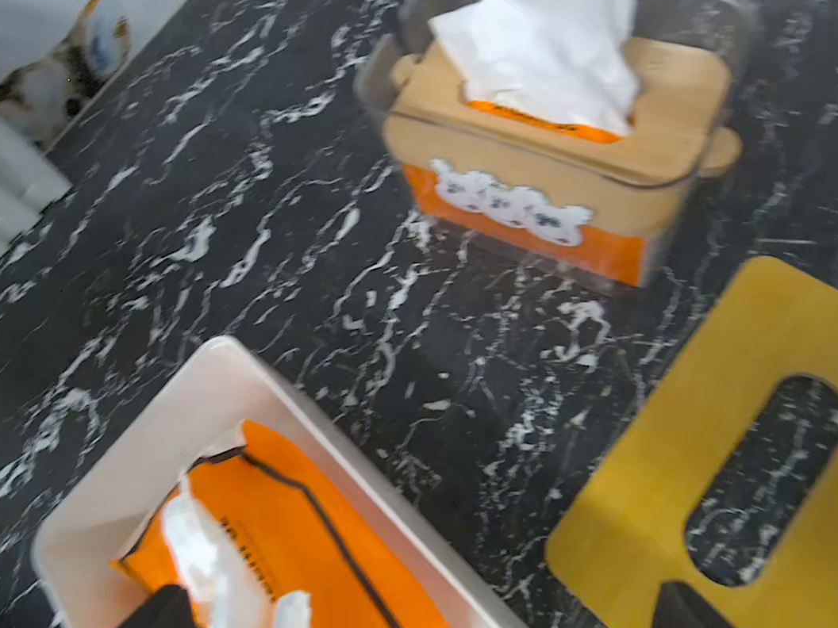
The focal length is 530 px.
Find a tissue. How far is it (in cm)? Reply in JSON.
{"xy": [534, 45], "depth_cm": 26.0}
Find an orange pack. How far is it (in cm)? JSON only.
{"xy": [290, 521], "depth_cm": 24.4}
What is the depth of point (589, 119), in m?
0.281
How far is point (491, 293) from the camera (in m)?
0.348
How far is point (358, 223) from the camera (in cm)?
39.8
